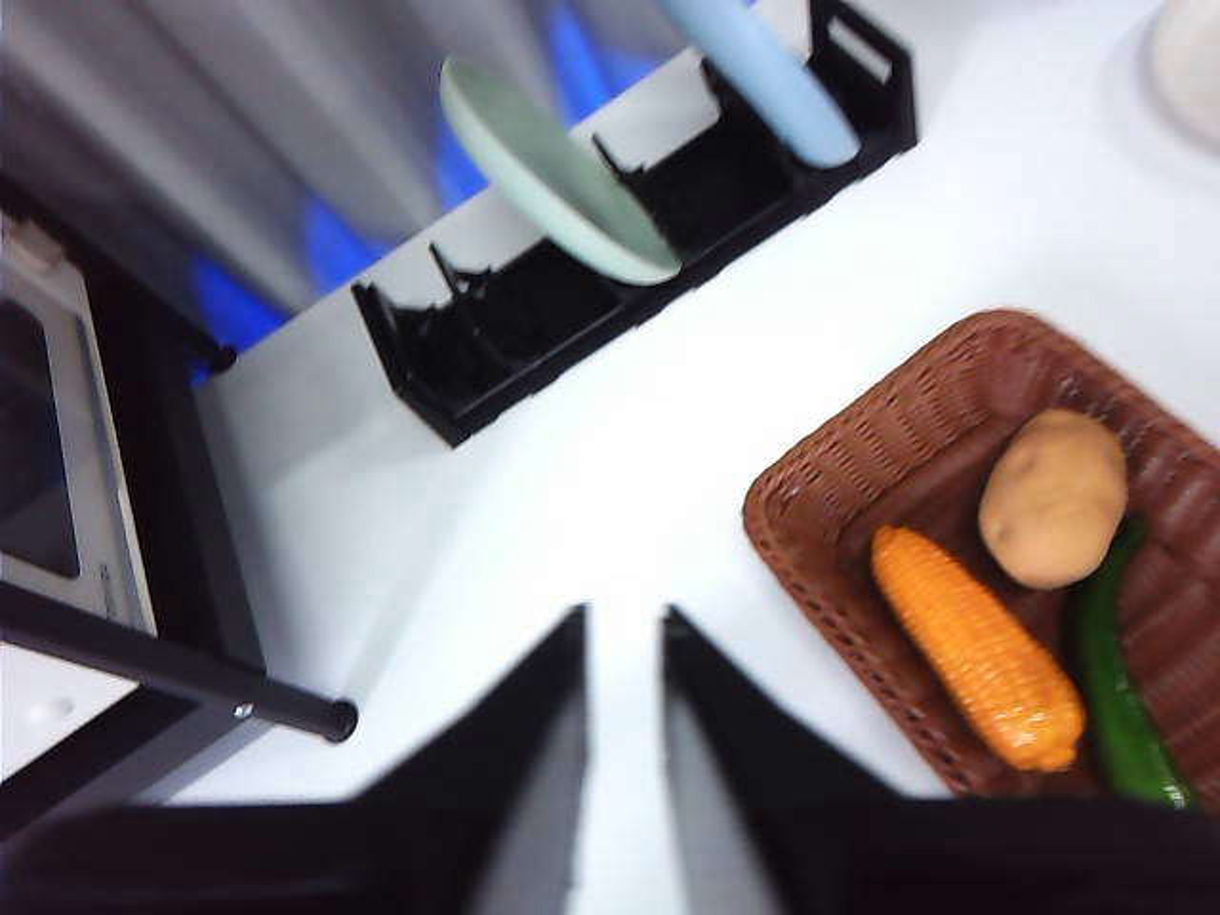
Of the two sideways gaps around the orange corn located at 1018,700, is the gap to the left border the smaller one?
no

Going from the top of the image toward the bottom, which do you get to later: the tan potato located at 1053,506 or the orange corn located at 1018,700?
the orange corn

